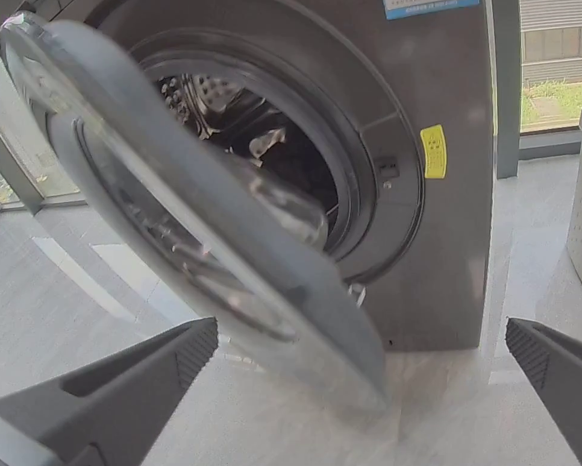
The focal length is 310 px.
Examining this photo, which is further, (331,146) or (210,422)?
(210,422)

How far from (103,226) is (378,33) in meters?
1.65

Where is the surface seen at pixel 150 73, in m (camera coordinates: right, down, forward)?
(-0.142, -0.146, 0.271)

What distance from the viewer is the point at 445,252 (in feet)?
1.10

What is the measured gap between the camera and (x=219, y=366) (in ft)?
2.45

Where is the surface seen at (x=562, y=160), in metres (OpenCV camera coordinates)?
(0.811, -0.184, 0.705)

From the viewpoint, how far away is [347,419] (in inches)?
21.96

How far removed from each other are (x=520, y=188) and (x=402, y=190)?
2.229 ft

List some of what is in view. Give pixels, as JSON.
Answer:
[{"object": "door", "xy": [185, 196]}, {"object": "drum", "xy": [258, 135]}]

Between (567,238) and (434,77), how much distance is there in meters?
0.62

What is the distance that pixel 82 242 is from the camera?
1.47 metres

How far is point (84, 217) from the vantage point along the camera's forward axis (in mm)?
1673

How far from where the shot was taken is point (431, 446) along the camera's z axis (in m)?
0.46

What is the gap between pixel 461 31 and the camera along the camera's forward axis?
162mm

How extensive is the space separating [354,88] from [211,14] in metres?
0.13

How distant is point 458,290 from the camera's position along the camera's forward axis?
1.264ft

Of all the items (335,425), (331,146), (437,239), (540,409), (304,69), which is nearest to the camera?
(304,69)

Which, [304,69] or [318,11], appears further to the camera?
[304,69]
